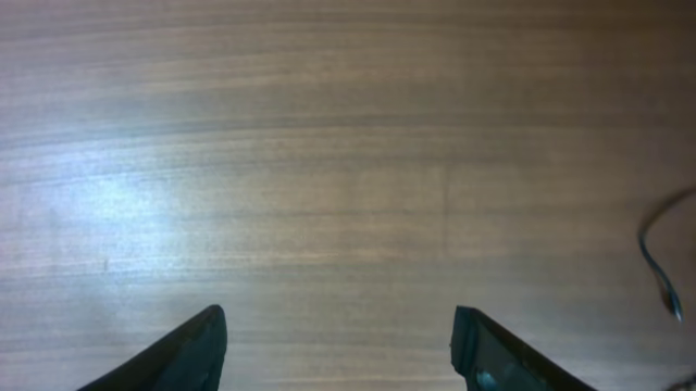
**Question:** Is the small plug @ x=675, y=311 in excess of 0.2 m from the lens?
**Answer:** Yes

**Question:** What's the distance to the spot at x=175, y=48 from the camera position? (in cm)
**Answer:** ~42.2 cm

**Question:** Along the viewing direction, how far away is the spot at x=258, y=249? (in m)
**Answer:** ~0.385 m

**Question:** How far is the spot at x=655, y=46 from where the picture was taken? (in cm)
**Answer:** ~40.4 cm

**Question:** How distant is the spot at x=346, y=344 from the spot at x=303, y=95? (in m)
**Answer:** ~0.280 m

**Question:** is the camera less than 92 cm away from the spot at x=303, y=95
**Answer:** Yes

